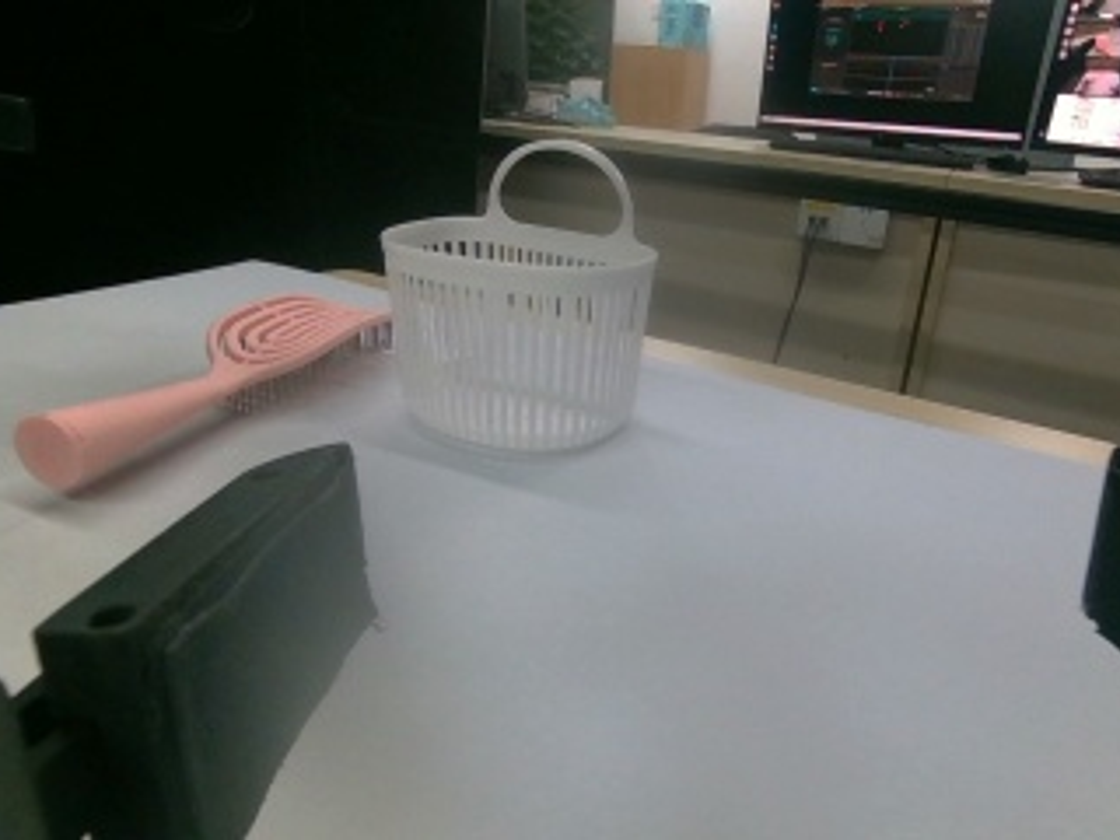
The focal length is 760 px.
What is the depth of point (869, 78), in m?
1.72
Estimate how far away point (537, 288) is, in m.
0.34
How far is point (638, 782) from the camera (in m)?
0.20
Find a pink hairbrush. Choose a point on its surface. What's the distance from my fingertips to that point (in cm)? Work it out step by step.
Where the fingertips would meet: at (713, 463), depth ~ 11.2 cm
Pink hairbrush: at (292, 330), depth ~ 42.3 cm
Ahead = object depth - fingertip depth = 42.3 - 11.2 = 31.1 cm
Right of the fingertips ~ -21.0 cm
Down from the fingertips ~ -5.6 cm
Total distance = sqrt(ahead**2 + right**2 + down**2) = sqrt(31.1**2 + (-21.0)**2 + (-5.6)**2) = 37.9 cm
